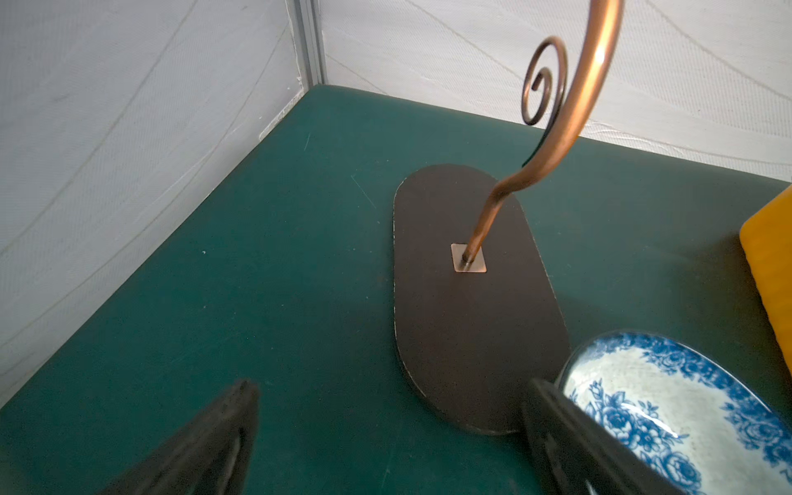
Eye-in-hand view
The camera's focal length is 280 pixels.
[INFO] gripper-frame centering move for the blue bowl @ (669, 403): 0.15 metres to the right / 0.06 metres down
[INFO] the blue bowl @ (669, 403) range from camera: 0.15 metres
